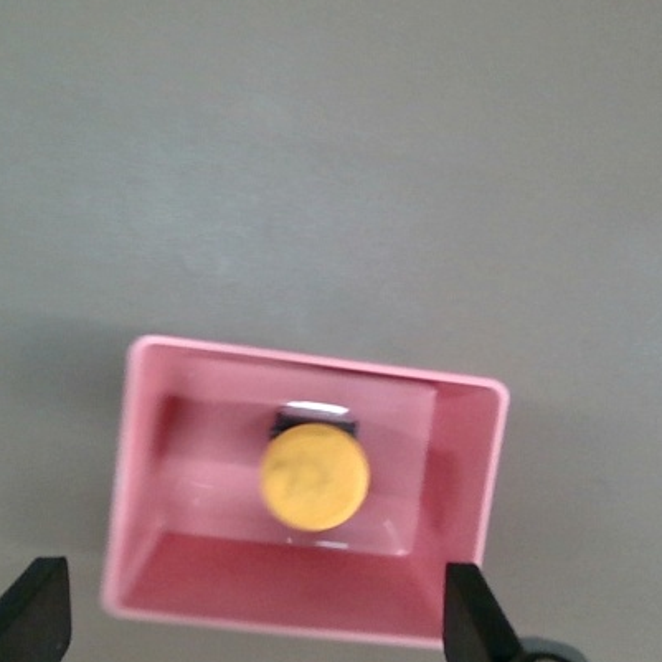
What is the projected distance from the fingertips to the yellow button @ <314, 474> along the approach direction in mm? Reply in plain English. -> 68 mm or so.
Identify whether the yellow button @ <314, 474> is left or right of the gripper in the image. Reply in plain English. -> I'm going with right.
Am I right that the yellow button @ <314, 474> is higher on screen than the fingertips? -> Yes.
